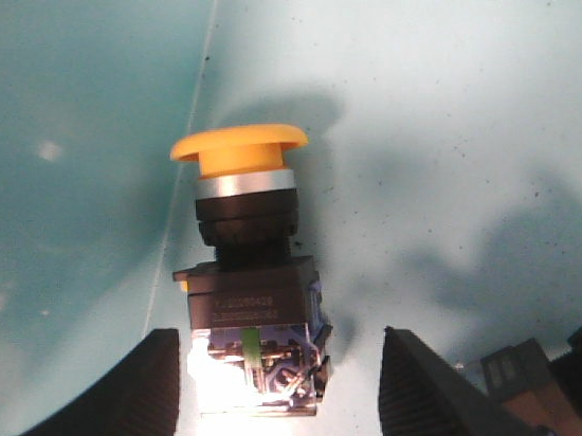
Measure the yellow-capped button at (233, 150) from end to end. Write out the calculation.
Physical span ≈ 3.8 cm
Edges: (172, 158), (307, 141)
Span in the image = √((307 - 172)² + (158 - 141)²) = 136 px
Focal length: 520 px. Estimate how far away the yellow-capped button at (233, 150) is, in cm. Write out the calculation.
Distance from the camera = focal length · physical span / span in the image = 520 · 3.8 / 136 = 14.5 cm
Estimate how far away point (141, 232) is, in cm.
16.9
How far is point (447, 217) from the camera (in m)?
0.175
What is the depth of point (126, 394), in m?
0.084
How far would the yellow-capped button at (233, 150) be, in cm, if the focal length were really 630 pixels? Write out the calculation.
Distance from the camera = focal length · physical span / span in the image = 630 · 3.8 / 136 = 17.6 cm
